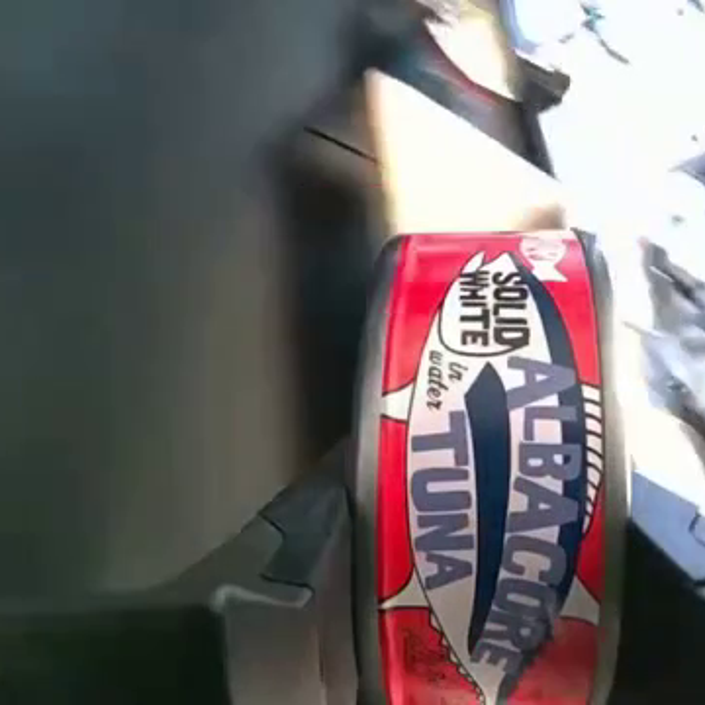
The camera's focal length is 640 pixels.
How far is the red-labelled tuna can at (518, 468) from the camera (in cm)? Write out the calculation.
Actual span ≈ 3.2 cm
Endpoints: (357, 468), (627, 468)
Apparent span = 627 - 357 = 270 px
Depth = focal length × actual span / apparent span = 640 × 3.2 / 270 = 7.6 cm
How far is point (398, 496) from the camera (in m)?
0.075
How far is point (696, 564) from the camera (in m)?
0.063
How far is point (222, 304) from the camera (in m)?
0.238
